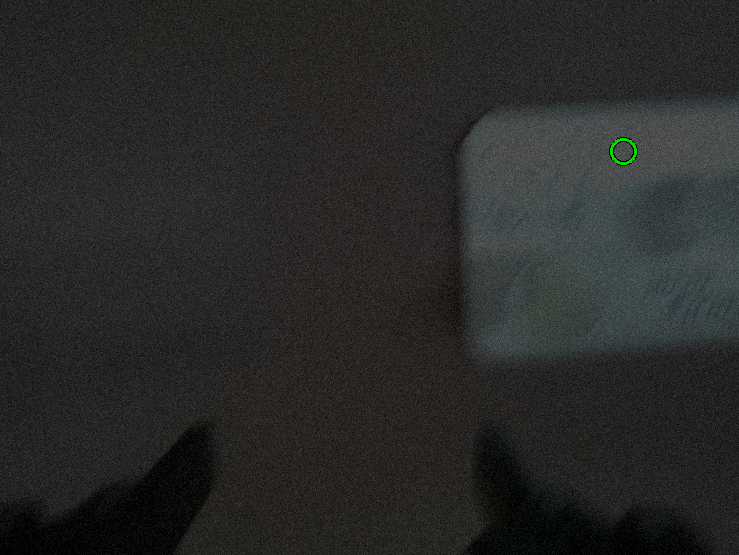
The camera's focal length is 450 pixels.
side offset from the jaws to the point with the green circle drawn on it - Right 9.4 inches.
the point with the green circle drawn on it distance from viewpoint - 15.9 inches.
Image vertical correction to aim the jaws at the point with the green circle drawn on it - Up.
